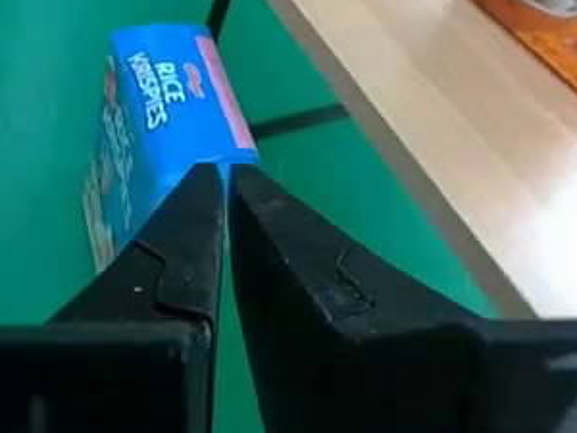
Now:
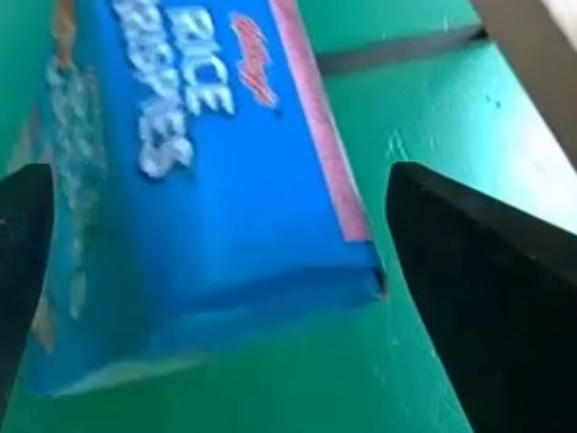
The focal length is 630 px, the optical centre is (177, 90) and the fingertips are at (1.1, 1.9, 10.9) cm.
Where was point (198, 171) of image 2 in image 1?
[169, 123]
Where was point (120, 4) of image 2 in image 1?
[133, 64]
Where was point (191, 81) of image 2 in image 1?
[165, 91]
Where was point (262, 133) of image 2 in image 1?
[198, 108]
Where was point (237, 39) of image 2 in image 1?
[186, 73]
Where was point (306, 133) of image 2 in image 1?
[219, 107]
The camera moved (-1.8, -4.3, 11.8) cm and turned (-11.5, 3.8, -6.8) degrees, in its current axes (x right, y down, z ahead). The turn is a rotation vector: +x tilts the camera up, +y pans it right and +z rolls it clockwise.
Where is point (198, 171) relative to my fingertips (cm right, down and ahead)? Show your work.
Same point in image 1: (169, 123)
Lens distortion: small
Without the rotation = (169, 123) rotated by (11.5, -3.8, 6.8) degrees = (130, -8)
Shift in y = -8 - 171 = -179 px
Pixels from centre = -8 - 90 = -98 px
Depth = (focal length * move down - pixels from centre * move ahead) / shift = (630 * (-4.3) - (-98) * 11.8) / (-179) = (-2709 - (-1156.4)) / (-179) = -1552.6 / (-179) = 8.7 cm
Right of the camera = (x - centre x) * depth / focal length = (198 - 177) * 8.7 / 630 = 0.3 cm
Down from the camera = (y - centre y) * depth / focal length = (171 - 90) * 8.7 / 630 = 1.1 cm
From the fingertips = (right, down, depth) - fingertips = (0.3, 1.1, 8.7) - (1.1, 1.9, 10.9) = (-0.8, -0.8, -2.2) cm
Would closing now pinch that exact spot? maybe
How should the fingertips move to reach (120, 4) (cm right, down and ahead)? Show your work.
Same point in image 1: (133, 64)
Lens distortion: small
Without the rotation = (133, 64) rotated by (11.5, -3.8, 6.8) degrees = (100, -74)
Shift in y = -74 - 4 = -78 px
Pixels from centre = -74 - 90 = -164 px
Depth = (focal length * move down - pixels from centre * move ahead) / shift = (630 * (-4.3) - (-164) * 11.8) / (-78) = (-2709 - (-1935.2)) / (-78) = -773.8 / (-78) = 9.9 cm
Right of the camera = (x - centre x) * depth / focal length = (120 - 177) * 9.9 / 630 = -0.9 cm
Down from the camera = (y - centre y) * depth / focal length = (4 - 90) * 9.9 / 630 = -1.4 cm
From the fingertips = (right, down, depth) - fingertips = (-0.9, -1.4, 9.9) - (1.1, 1.9, 10.9) = (-2.0, -3.3, -1.0) cm
Would closing now pinch that exact spot? no
